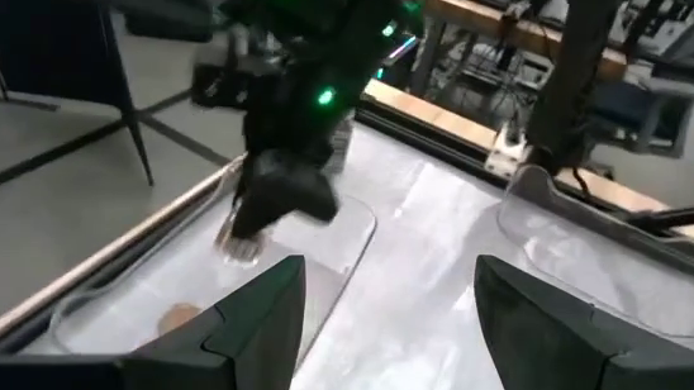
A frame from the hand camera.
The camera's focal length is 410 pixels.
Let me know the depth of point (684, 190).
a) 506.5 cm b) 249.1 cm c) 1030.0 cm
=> b) 249.1 cm
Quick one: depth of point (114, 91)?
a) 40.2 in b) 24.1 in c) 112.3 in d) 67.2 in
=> d) 67.2 in
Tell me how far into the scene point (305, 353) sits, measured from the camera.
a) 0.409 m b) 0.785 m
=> a) 0.409 m
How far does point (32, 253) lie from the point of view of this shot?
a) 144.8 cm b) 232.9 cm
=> a) 144.8 cm
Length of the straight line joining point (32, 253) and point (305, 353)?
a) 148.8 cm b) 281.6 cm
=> a) 148.8 cm
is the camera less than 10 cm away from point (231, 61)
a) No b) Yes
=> a) No
